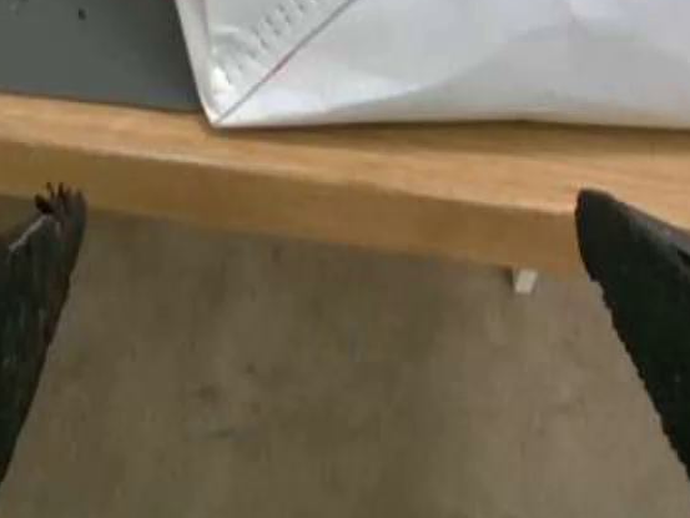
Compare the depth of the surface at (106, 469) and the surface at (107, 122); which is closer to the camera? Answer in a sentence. Weighing the surface at (106, 469) against the surface at (107, 122) for camera distance, the nearer is the surface at (107, 122).
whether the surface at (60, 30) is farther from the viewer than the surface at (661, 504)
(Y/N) N.
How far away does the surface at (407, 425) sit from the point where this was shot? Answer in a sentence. The surface at (407, 425) has a depth from the camera of 40.8 inches.
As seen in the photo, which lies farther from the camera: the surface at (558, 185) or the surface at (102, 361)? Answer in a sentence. When the surface at (558, 185) and the surface at (102, 361) are compared by camera distance, the farther is the surface at (102, 361).
